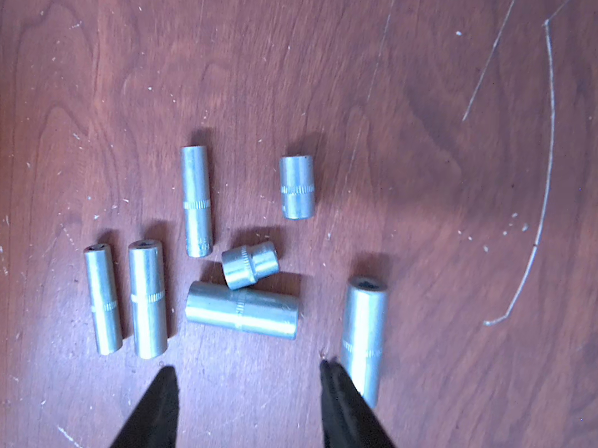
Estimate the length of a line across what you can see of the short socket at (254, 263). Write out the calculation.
Real span ≈ 2.2 cm
Endpoints: (223, 272), (276, 257)
Span in the image = √((276 - 223)² + (272 - 257)²) = 55 px
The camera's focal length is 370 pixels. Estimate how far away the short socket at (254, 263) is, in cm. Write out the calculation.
Distance from the camera = focal length · real span / span in the image = 370 · 2.2 / 55 = 14.8 cm
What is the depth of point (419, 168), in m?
0.151
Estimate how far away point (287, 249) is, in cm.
16.4
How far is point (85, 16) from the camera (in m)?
0.170
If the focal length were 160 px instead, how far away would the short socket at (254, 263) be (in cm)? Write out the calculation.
Distance from the camera = focal length · real span / span in the image = 160 · 2.2 / 55 = 6.4 cm
